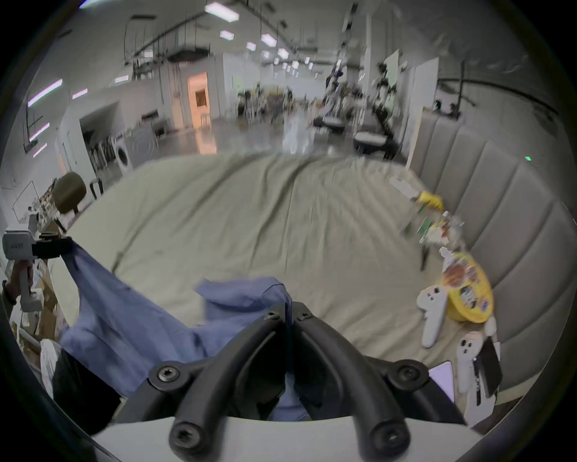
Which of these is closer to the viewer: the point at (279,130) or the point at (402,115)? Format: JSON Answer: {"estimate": "point at (402,115)"}
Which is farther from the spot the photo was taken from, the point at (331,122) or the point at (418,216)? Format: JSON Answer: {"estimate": "point at (331,122)"}
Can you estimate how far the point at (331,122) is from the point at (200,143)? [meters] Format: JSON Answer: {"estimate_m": 3.01}
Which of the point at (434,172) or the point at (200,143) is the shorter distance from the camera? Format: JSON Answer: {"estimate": "point at (434,172)"}
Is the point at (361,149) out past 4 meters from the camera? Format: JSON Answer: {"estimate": false}
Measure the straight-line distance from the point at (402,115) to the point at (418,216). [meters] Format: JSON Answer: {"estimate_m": 3.31}
